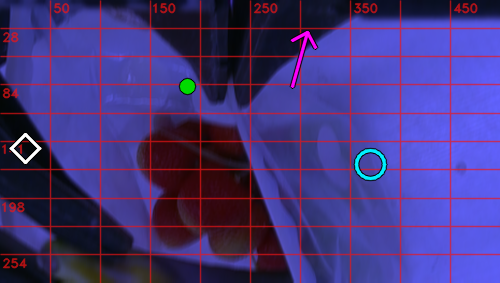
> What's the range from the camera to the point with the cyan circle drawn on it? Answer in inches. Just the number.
13
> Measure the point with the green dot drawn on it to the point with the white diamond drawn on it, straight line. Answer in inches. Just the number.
6
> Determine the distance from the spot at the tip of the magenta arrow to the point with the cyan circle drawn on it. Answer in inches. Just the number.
10
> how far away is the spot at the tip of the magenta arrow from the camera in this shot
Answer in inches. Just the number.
3
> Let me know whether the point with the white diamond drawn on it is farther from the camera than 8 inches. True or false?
false
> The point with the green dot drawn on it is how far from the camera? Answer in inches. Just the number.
11
